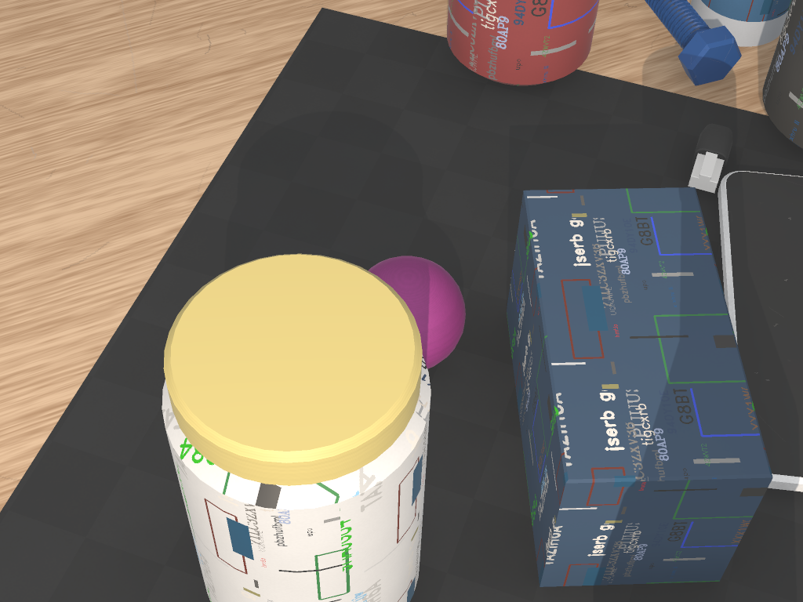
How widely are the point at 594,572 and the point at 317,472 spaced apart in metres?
0.141

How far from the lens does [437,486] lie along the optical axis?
427 millimetres

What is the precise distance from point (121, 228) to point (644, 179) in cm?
22.7

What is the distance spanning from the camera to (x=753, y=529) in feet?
1.374

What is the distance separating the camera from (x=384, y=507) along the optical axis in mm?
319

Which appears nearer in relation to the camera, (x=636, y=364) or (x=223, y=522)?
(x=223, y=522)

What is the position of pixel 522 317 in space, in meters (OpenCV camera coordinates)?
(0.044, 0.006, 0.430)

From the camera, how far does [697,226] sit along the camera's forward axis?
411mm

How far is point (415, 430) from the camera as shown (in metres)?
0.314

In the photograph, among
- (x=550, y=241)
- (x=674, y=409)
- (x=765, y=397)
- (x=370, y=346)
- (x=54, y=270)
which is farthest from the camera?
(x=54, y=270)

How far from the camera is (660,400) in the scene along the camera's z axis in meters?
0.366

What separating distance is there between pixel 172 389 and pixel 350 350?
0.046 m

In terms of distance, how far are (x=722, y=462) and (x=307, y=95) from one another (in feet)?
0.929

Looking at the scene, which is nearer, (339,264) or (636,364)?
(339,264)

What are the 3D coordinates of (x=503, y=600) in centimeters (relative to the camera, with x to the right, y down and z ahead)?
(3.4, 10.0, 40.1)

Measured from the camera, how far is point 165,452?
1.423 ft

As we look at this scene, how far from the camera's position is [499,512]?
42.1 centimetres
